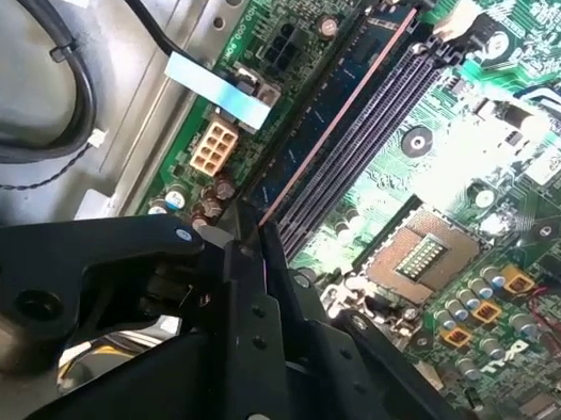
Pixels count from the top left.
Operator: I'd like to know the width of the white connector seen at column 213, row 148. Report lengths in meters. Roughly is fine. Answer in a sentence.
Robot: From the image, the width of the white connector seen at column 213, row 148 is estimated at 0.01 meters.
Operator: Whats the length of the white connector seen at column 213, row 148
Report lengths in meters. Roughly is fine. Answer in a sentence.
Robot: The overall length of the white connector seen at column 213, row 148 works out to 0.02 meters.
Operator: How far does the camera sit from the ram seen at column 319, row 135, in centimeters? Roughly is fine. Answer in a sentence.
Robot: From where the picture was taken, the ram seen at column 319, row 135 is about 13 centimeters away.
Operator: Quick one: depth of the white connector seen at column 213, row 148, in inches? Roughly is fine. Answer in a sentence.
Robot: The range from the camera to the white connector seen at column 213, row 148 is 6 inches.
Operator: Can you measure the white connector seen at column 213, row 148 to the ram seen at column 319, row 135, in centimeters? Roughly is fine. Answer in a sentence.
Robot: Taking depth into account, the white connector seen at column 213, row 148 and the ram seen at column 319, row 135 are 4 centimeters apart.
